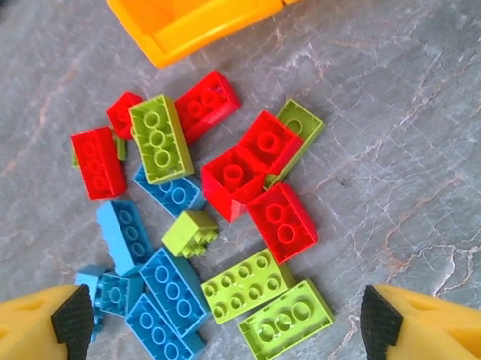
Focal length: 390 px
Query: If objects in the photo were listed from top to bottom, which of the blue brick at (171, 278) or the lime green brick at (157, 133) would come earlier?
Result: the lime green brick
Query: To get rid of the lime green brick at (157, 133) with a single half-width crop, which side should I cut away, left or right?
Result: left
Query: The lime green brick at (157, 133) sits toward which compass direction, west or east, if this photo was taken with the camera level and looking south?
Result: east
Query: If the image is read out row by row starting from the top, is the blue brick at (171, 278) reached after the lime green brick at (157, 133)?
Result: yes
